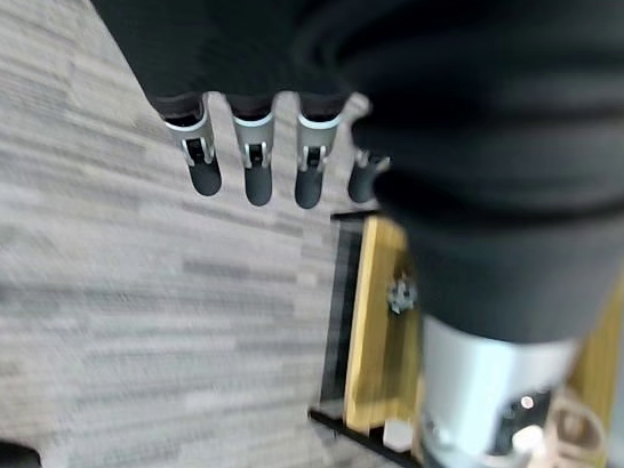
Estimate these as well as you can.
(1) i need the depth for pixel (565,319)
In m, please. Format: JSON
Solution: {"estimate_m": 0.063}
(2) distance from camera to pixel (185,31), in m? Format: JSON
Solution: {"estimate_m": 0.068}
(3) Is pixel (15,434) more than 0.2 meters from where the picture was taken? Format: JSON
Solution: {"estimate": true}
